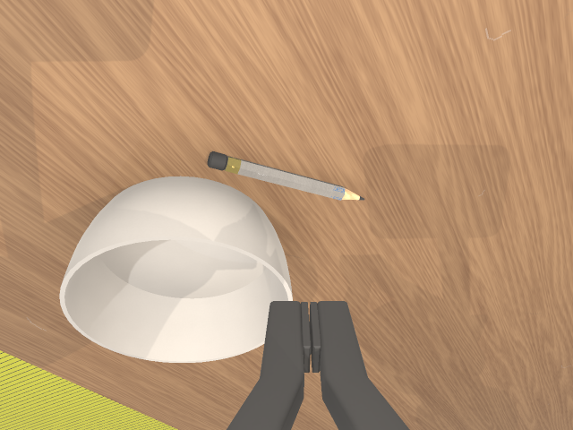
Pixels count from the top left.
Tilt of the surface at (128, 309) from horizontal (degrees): 80
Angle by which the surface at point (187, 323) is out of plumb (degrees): 9
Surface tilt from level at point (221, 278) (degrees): 0
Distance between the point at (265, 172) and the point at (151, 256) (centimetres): 9
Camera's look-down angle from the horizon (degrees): 44
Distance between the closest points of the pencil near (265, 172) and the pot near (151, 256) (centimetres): 1
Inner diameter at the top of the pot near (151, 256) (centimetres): 11
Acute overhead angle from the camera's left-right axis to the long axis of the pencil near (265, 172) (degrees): 22
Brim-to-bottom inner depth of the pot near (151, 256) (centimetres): 4
